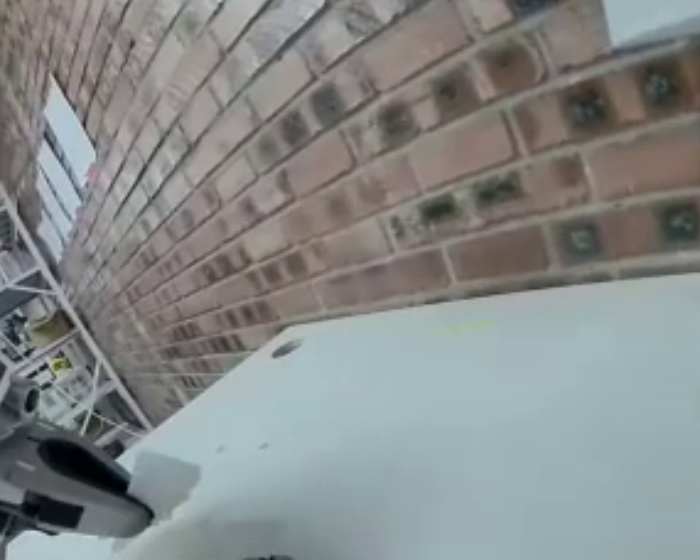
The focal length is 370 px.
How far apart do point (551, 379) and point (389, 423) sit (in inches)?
5.10

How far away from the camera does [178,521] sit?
0.812 ft

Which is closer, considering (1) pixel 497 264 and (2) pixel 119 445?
(1) pixel 497 264

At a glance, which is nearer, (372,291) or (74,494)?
(74,494)

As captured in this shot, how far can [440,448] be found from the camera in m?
0.239

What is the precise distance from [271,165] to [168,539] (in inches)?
20.67

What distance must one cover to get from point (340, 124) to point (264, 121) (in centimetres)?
13.3

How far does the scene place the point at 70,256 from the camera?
1458 mm

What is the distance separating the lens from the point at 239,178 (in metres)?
0.626

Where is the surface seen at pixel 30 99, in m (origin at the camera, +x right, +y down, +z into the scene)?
(-1.032, -0.703, 0.984)

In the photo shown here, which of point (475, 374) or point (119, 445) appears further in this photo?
point (119, 445)

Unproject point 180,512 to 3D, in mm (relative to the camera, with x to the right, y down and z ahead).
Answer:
(-146, 202, 260)

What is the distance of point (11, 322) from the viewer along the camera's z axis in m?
1.737

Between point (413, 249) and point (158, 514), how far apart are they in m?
0.422

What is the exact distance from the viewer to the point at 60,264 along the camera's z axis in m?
1.650

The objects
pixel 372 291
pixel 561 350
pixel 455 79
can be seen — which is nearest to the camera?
pixel 561 350

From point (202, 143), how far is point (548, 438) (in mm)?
668

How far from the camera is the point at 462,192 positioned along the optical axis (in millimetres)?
436

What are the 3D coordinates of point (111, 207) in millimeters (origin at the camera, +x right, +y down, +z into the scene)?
(-678, -246, 968)

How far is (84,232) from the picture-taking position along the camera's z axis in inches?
47.07

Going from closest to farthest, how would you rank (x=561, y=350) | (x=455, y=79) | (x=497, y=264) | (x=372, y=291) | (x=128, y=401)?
(x=561, y=350) → (x=455, y=79) → (x=497, y=264) → (x=372, y=291) → (x=128, y=401)

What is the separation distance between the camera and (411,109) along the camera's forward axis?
1.406 ft

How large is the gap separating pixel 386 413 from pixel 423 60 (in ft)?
1.188
